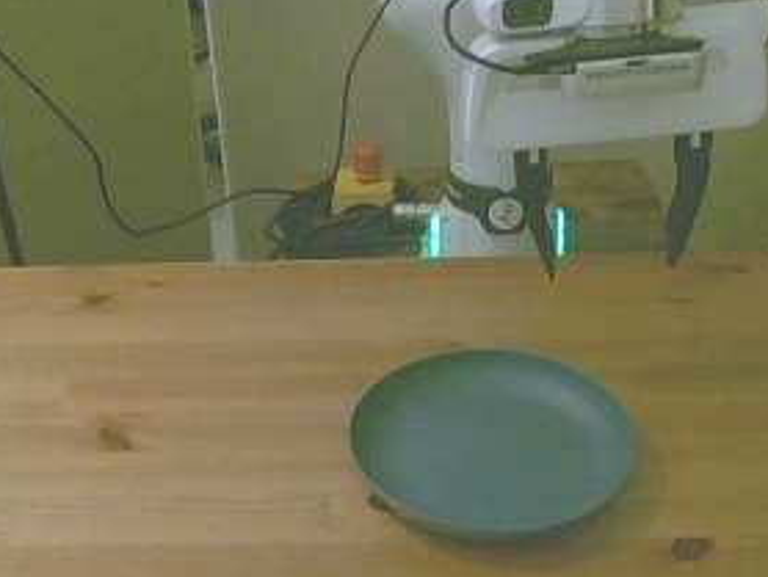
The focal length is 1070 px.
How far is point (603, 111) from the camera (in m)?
0.70
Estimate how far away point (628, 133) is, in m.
0.71
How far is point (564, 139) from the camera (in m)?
0.71
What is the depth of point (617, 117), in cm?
70.2
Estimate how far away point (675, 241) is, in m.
0.75
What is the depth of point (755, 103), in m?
0.70
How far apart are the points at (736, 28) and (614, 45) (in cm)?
8.0
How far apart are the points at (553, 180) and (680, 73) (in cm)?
10.5
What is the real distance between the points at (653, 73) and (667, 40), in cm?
2.2
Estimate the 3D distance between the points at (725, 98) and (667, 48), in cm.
5.2
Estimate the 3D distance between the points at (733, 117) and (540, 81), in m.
0.13
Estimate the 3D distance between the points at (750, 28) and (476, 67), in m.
0.17
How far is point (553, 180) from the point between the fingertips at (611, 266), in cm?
8.4
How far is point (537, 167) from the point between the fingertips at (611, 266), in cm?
9.9
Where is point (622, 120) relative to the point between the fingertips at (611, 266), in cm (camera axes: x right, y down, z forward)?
-0.9, -9.1, -6.5
